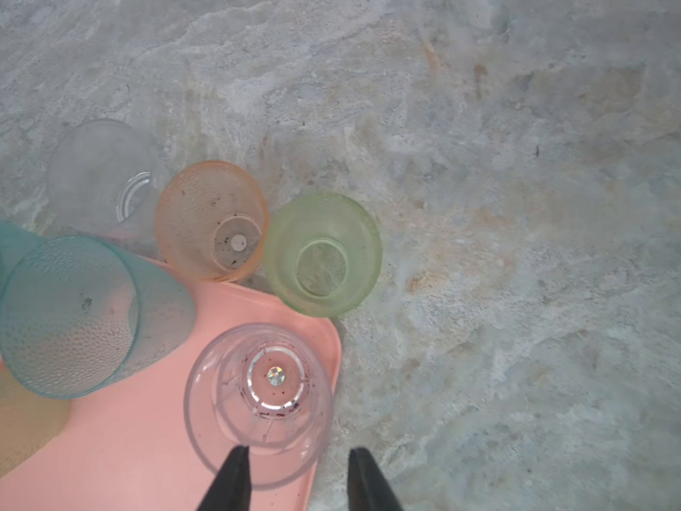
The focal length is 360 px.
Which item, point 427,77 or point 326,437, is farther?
point 427,77

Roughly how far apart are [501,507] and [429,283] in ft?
0.536

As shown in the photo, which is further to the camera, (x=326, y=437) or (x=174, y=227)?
(x=174, y=227)

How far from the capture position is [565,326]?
0.305m

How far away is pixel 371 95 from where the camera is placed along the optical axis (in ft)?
1.069

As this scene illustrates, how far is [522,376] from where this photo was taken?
0.298 metres

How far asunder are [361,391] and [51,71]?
15.50 inches

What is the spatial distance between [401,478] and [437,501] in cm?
3.0

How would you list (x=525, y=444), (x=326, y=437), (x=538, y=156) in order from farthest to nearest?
1. (x=538, y=156)
2. (x=525, y=444)
3. (x=326, y=437)

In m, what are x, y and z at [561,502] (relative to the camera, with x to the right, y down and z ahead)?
(0.161, 0.172, 0.287)

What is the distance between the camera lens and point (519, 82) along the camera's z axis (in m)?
0.333

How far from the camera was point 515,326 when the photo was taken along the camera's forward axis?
304 mm

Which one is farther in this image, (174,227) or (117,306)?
(174,227)

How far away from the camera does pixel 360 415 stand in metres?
0.287

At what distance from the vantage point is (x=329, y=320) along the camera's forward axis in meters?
0.284

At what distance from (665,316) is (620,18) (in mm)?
238

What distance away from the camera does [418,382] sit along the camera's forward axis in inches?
11.55

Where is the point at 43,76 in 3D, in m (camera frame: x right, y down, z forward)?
(-0.281, -0.159, 0.314)

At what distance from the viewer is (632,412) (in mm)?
298

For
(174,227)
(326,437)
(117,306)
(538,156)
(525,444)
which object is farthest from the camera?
(538,156)

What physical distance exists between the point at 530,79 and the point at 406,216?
0.156 metres

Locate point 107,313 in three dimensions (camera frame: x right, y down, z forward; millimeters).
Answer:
(-123, 29, 177)

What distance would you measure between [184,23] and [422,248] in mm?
291
